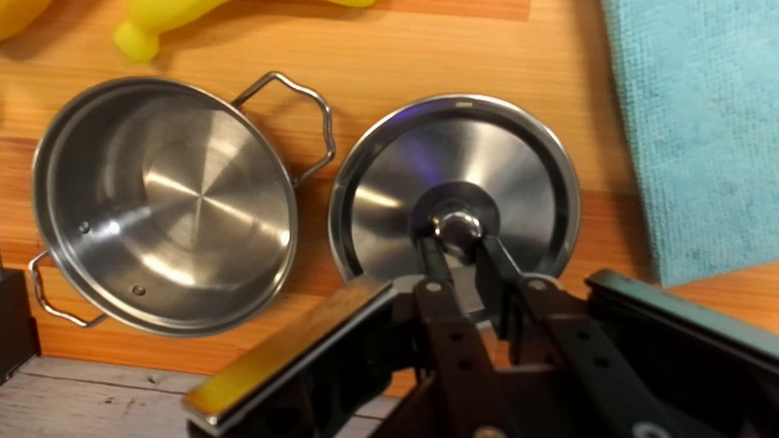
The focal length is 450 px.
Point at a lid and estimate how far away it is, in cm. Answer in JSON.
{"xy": [458, 165], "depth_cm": 17.0}
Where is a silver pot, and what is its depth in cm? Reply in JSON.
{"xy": [166, 207], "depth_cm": 19.0}
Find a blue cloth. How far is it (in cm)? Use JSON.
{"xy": [694, 46], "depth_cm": 14.8}
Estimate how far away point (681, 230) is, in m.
0.166
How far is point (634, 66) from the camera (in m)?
0.149
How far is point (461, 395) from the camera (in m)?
0.077
